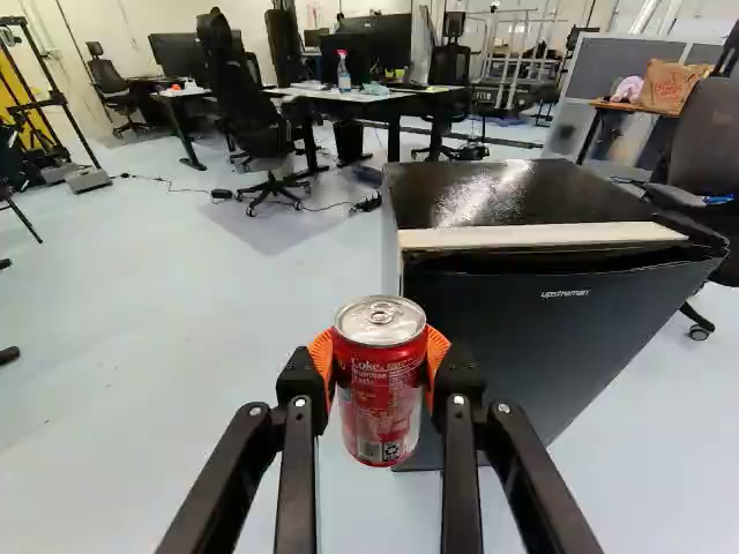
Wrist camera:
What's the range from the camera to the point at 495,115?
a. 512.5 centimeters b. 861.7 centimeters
a
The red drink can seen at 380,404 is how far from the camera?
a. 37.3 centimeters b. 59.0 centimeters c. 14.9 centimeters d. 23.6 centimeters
c
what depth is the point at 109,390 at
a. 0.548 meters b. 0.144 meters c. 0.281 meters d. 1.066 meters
d
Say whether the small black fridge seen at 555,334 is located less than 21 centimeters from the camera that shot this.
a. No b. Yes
a
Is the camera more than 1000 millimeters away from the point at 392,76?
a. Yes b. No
a
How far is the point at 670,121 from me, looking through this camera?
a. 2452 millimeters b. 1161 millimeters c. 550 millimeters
a
